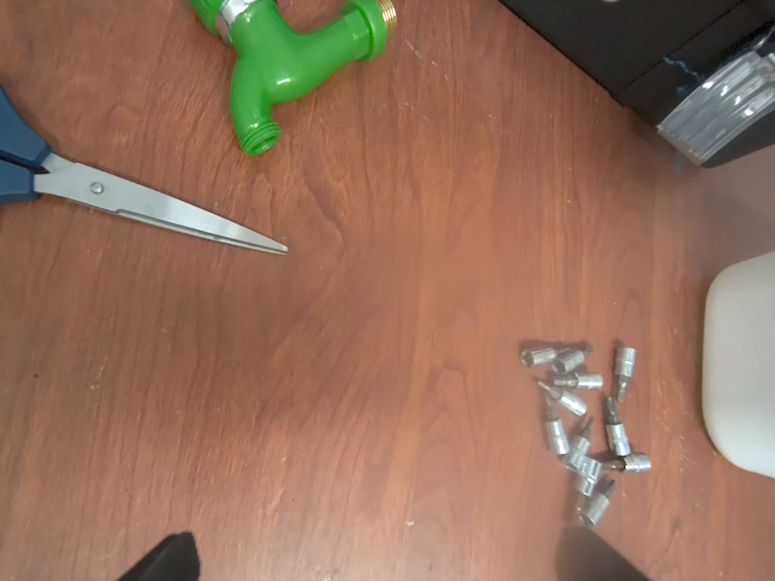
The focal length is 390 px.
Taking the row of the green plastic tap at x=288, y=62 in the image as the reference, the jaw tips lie below it.
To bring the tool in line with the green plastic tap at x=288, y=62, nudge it left.
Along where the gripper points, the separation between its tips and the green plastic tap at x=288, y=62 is 0.147 m.
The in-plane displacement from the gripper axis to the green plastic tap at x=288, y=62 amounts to 0.043 m to the left and 0.108 m up.
